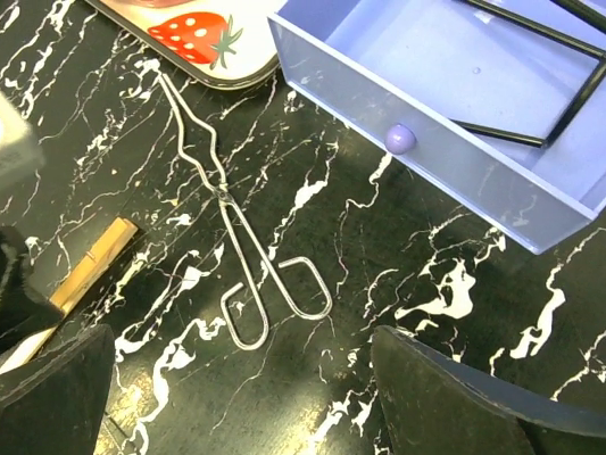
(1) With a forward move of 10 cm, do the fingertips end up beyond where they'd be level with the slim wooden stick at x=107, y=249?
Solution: No.
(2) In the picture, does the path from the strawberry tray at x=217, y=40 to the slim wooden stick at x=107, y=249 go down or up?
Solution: Down.
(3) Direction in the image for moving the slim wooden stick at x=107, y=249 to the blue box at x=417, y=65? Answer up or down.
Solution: Up.
